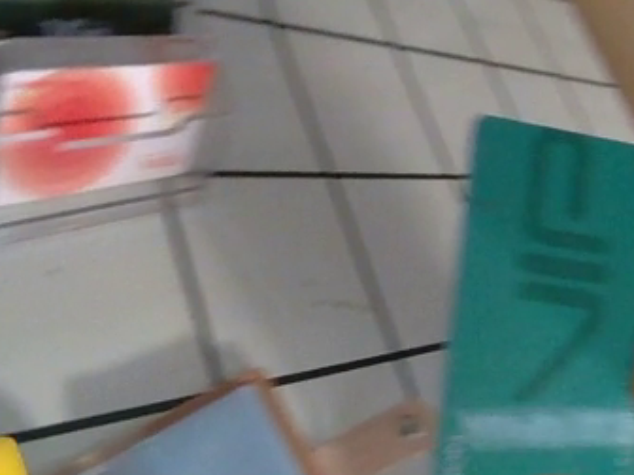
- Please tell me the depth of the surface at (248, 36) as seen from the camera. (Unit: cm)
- I'd say 40.6 cm.
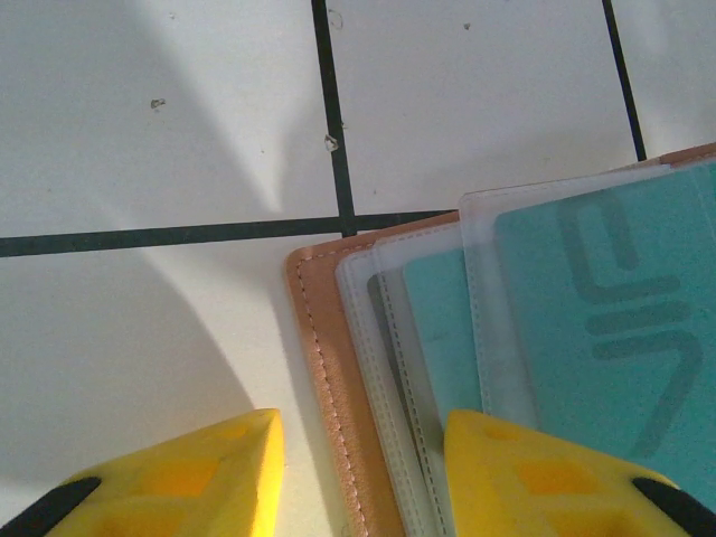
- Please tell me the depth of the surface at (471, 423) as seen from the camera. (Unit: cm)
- I'd say 8.3 cm.
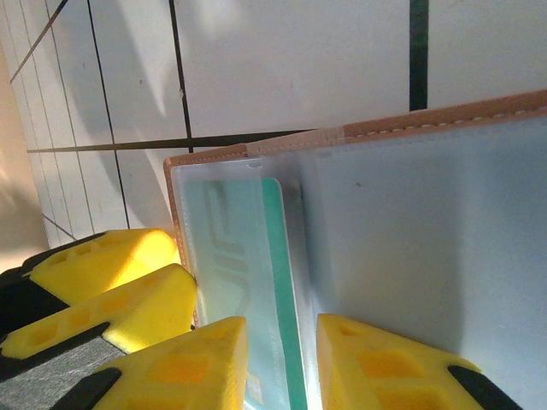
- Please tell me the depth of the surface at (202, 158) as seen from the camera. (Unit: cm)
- I'd say 13.7 cm.
